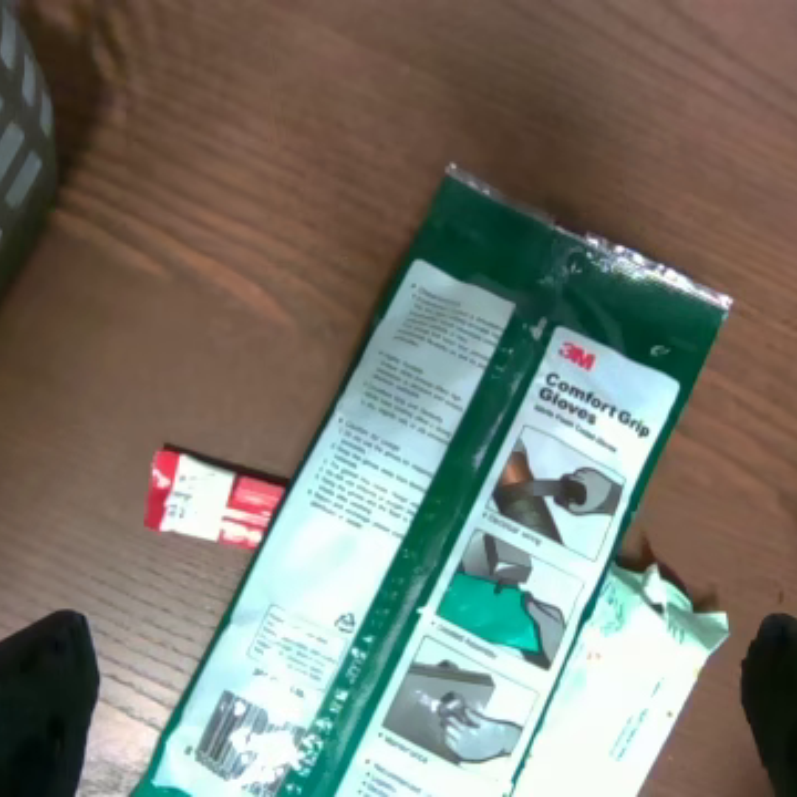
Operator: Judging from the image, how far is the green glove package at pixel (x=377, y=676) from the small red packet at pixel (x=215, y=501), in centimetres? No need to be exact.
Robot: Looks like 10 cm.
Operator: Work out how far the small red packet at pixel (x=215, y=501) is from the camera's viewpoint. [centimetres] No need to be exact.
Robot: Its depth is about 30 cm.
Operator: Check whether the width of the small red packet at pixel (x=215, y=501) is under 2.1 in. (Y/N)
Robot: Y.
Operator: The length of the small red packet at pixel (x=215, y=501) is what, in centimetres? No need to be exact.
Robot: Probably 5 cm.
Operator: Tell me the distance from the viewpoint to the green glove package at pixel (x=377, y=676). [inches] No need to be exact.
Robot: Around 11 in.
